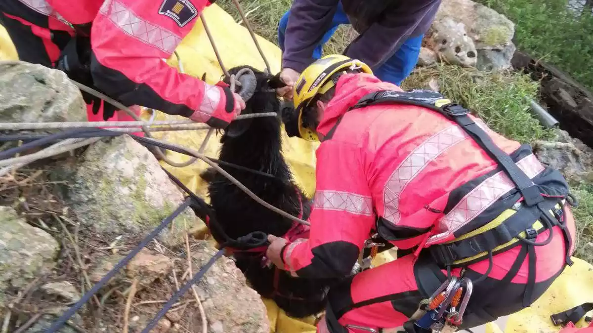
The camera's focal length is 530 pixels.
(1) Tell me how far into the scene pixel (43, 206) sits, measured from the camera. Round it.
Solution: ~1.1 meters
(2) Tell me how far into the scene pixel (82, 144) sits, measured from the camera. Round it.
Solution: ~1.2 meters
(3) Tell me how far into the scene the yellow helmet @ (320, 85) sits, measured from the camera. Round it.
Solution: ~1.6 meters
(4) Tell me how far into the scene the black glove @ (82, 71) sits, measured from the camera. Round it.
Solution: ~1.5 meters
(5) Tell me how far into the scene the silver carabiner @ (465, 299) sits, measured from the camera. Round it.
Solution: ~1.4 meters
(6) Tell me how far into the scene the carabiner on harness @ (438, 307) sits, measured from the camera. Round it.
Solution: ~1.4 meters
